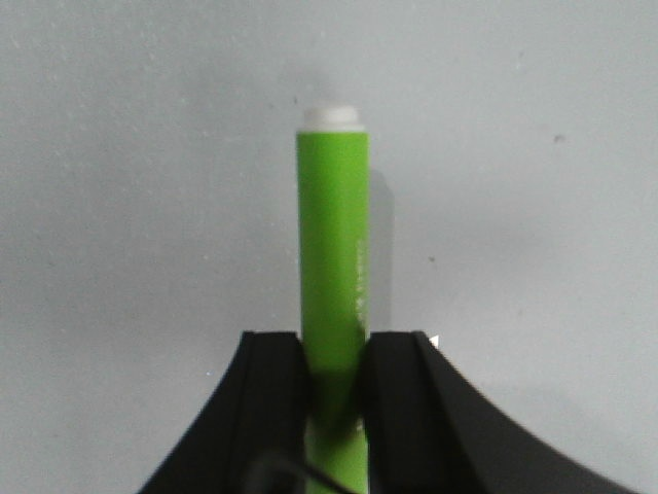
How far into the scene is the spot at pixel (31, 248), counting from the camera?
[1] 5.1 in [2] 1.1 in [3] 2.4 in
Answer:
[1] 5.1 in
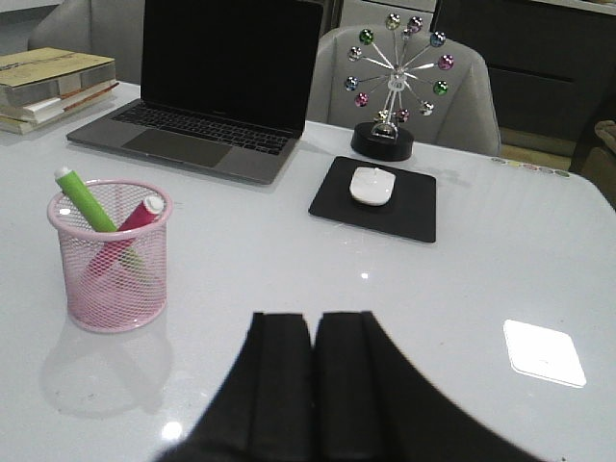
How far into the scene is the spot at pixel (170, 185), counting from the camera?
[1] 24.2 in [2] 53.2 in [3] 116.9 in [4] 11.0 in
Answer:
[1] 24.2 in
